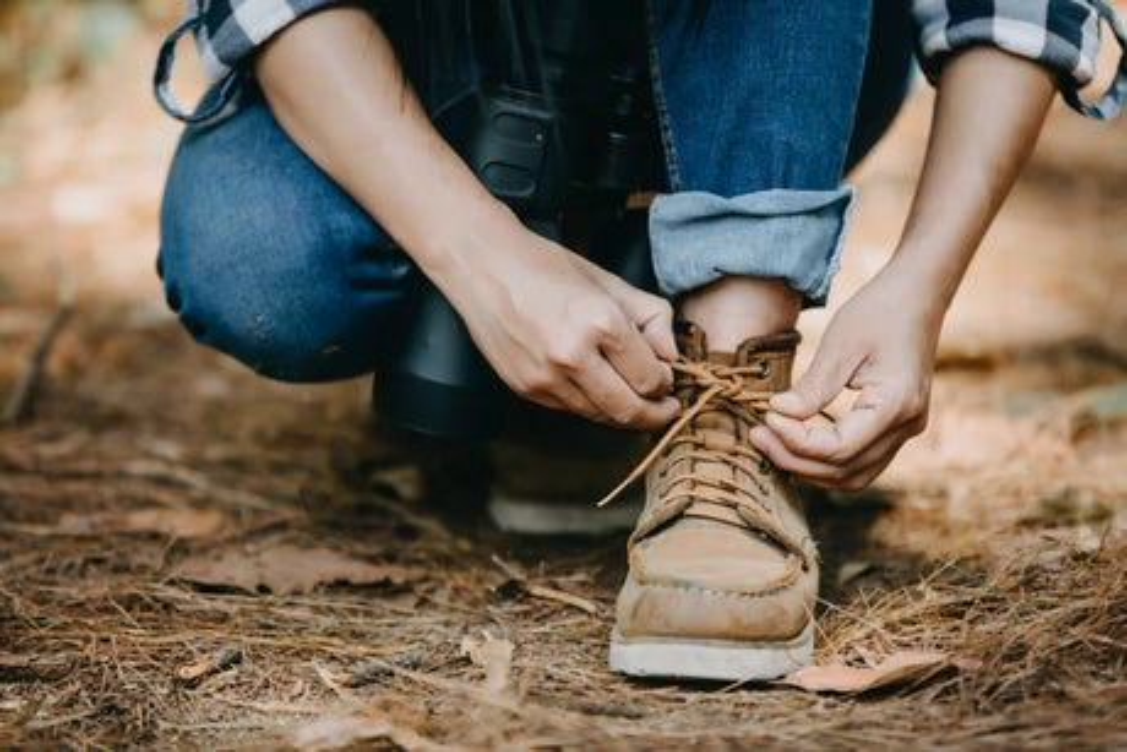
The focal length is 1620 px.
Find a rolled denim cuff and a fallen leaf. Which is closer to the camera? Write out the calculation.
Rolled denim cuff: at (750, 238), depth: about 90.9 cm
Fallen leaf: at (290, 569), depth: about 102.7 cm
Comparison: 90.9 < 102.7
Answer: rolled denim cuff
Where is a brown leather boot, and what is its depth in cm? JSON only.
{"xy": [719, 532], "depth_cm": 88.7}
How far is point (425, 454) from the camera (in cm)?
127.7
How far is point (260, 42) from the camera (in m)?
0.918
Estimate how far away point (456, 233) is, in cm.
89.7
